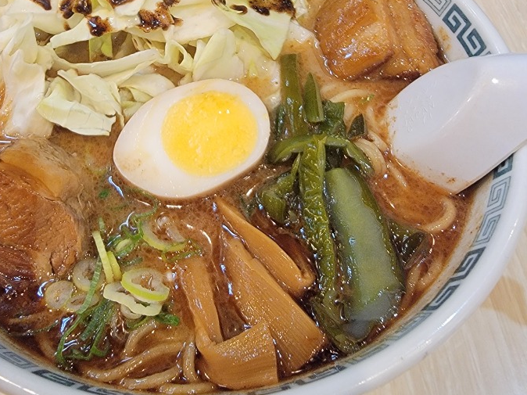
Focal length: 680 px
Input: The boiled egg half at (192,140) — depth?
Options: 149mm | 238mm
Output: 238mm
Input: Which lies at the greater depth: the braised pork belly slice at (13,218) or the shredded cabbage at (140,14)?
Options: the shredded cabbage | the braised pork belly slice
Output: the shredded cabbage
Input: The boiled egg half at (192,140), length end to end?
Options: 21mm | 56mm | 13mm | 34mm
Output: 56mm
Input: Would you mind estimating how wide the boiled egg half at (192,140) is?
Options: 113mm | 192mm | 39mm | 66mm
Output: 39mm
